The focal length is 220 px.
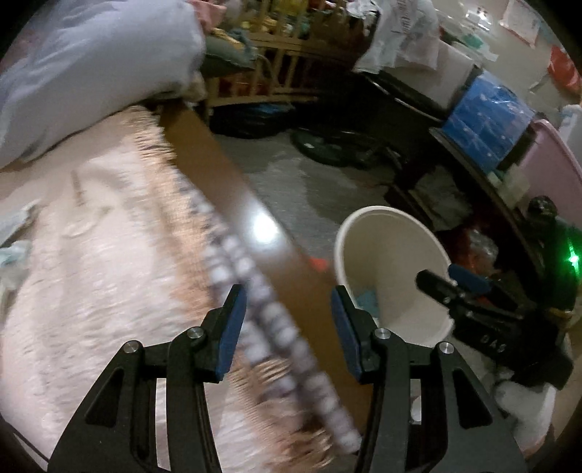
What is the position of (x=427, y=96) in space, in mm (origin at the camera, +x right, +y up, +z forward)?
(625, 631, 715)

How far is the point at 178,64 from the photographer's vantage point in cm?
20.4

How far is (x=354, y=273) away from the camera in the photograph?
52.8 cm

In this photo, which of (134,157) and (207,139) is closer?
(134,157)

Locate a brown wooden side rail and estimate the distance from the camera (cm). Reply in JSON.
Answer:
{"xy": [233, 197], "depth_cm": 21.2}

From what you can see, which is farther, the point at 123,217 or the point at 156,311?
the point at 123,217

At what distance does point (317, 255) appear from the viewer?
74.1 cm

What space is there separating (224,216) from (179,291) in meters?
0.083

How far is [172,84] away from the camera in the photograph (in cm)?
22.9

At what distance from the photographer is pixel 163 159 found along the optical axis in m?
0.201

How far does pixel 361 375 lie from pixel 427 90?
115.8 cm

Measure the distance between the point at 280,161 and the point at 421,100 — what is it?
2.305ft

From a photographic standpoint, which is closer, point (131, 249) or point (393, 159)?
point (131, 249)

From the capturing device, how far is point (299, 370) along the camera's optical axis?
121 mm

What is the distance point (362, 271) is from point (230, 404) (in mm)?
476

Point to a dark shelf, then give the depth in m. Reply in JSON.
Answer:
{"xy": [473, 175], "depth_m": 0.582}

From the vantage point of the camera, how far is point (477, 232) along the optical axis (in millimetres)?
708

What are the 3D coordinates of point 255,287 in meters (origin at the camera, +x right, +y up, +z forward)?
(-0.021, -0.033, 0.144)

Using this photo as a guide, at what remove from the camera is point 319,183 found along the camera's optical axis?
0.949 metres

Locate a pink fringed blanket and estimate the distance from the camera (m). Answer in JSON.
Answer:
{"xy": [109, 255], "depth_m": 0.141}
